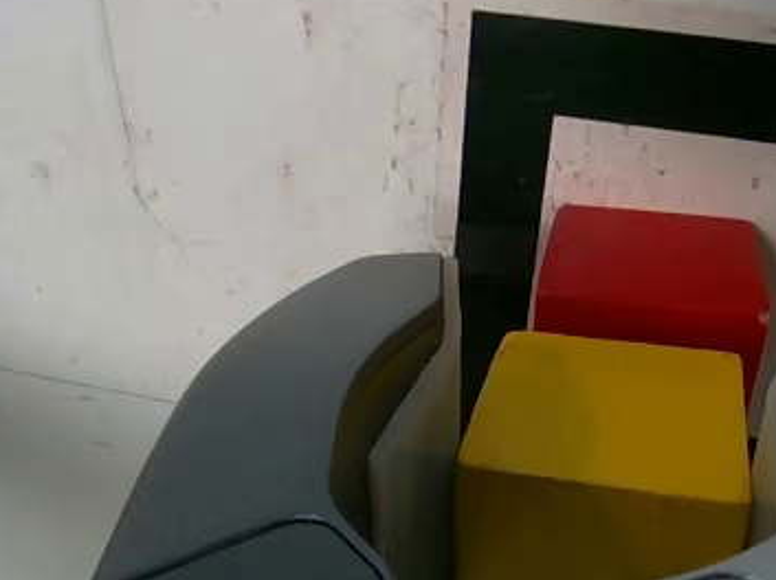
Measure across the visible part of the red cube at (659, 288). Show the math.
True span ~ 4.1 cm
Edge pixels: (543, 259), (769, 316)
Span in the image = sqrt((769 - 543)**2 + (316 - 259)**2) = 233 px
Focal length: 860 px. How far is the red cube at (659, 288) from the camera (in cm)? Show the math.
Depth = focal length * true span / span in the image = 860 * 4.1 / 233 = 15.1 cm
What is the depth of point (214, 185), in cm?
19.7
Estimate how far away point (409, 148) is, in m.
0.18
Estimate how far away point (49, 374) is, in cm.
24.2
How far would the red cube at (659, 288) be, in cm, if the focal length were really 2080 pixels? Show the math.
Depth = focal length * true span / span in the image = 2080 * 4.1 / 233 = 36.6 cm
